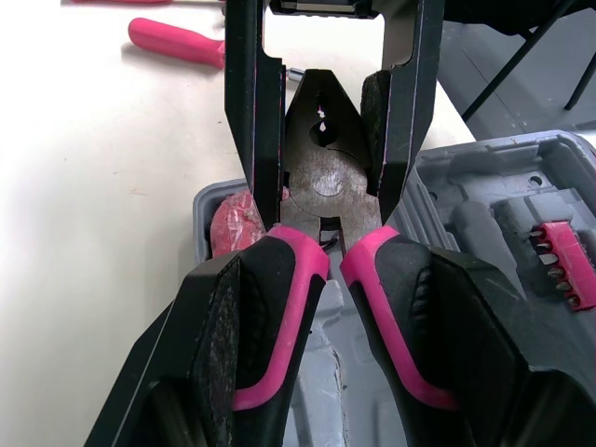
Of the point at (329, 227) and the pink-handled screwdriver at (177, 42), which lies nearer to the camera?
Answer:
The point at (329, 227).
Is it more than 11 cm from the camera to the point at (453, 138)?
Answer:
Yes.
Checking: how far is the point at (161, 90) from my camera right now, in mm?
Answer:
270 mm.
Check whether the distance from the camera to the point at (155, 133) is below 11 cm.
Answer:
No.
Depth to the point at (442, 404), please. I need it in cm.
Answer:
6.8 cm.
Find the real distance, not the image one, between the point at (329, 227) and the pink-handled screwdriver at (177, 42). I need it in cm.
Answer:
25.1 cm.
